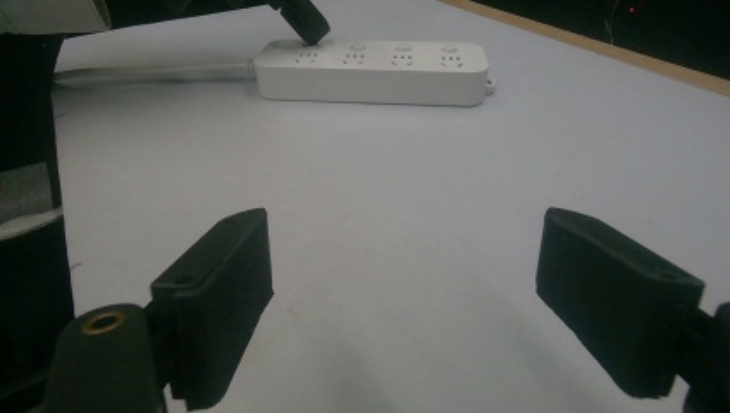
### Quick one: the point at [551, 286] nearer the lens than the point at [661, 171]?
Yes

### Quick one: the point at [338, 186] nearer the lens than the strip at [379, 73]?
Yes

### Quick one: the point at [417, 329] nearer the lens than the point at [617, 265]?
No

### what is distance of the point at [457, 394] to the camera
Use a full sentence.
The camera is separated from the point at [457, 394] by 15.0 cm.

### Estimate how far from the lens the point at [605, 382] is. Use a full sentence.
Seen from the camera, the point at [605, 382] lies at a depth of 15.4 cm.

